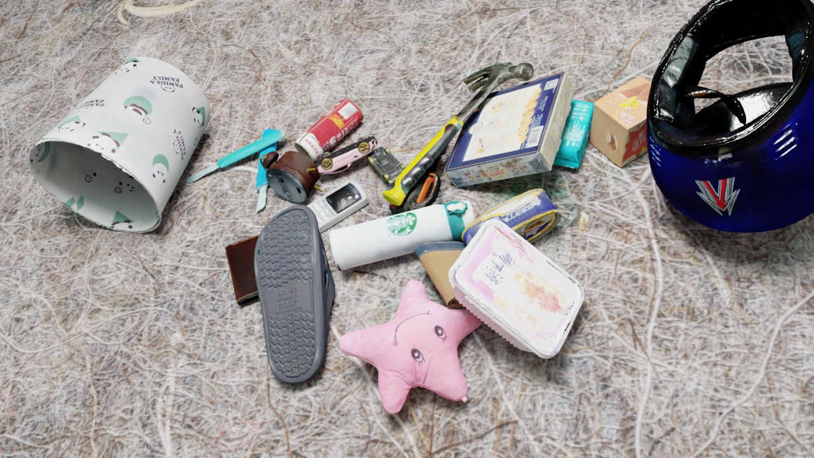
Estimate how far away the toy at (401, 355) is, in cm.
79.7
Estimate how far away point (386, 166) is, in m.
0.997
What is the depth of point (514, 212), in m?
0.855
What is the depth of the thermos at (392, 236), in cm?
91.0
